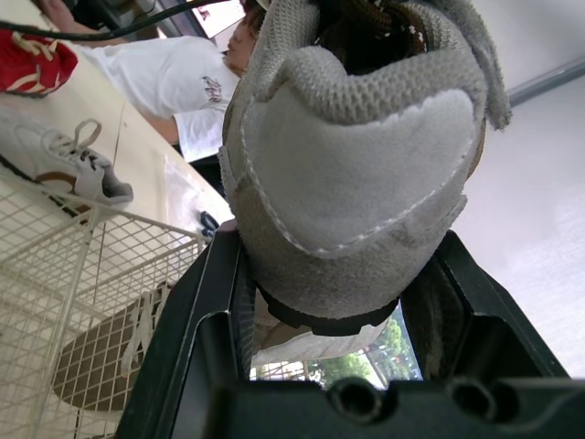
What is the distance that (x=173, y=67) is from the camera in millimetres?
928

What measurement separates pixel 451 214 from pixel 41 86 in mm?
508

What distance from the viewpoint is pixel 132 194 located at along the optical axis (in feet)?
1.415

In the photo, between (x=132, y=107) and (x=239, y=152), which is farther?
(x=132, y=107)

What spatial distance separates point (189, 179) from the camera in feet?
2.249

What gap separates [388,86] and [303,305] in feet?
0.152

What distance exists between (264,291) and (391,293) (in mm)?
28

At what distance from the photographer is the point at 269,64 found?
0.228ft

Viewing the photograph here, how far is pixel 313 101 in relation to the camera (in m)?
0.058

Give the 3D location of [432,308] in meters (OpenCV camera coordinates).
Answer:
(0.029, 0.019, 0.072)

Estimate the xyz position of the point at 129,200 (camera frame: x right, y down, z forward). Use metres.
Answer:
(-0.192, -0.019, 0.429)

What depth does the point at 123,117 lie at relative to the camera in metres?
0.587

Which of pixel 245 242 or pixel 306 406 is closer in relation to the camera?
pixel 306 406

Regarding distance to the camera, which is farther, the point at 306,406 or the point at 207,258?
the point at 207,258

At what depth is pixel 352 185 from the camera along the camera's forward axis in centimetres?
5.8

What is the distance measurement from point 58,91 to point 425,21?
546 millimetres

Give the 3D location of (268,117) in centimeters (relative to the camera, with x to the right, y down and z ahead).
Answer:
(-0.4, -1.8, 6.6)

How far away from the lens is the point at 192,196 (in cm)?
65.6

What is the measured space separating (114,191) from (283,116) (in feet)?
1.303

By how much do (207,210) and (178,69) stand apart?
0.459m

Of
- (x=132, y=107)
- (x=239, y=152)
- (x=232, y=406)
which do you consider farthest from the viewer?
(x=132, y=107)

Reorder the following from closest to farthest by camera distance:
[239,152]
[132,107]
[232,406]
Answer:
1. [232,406]
2. [239,152]
3. [132,107]

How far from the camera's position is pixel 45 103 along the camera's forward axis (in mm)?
443
